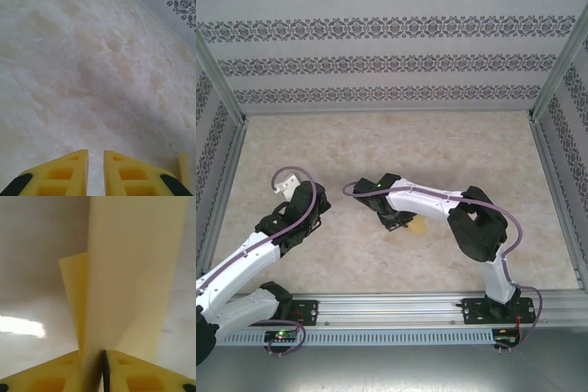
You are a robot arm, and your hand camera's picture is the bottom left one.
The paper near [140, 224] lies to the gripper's right.
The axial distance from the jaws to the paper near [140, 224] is 55 mm.
